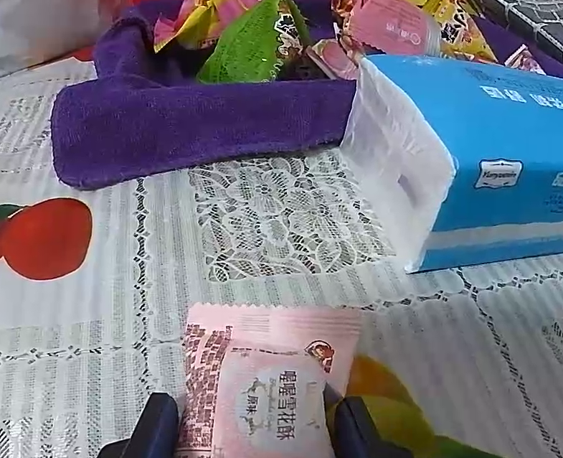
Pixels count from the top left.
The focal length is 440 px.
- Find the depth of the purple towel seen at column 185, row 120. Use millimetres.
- around 192 mm
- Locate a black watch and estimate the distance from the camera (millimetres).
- not in this picture
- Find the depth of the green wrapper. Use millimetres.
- around 219 mm
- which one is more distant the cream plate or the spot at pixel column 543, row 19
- not in the image
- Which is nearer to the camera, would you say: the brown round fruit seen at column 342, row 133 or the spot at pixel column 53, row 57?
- can't see any brown round fruit
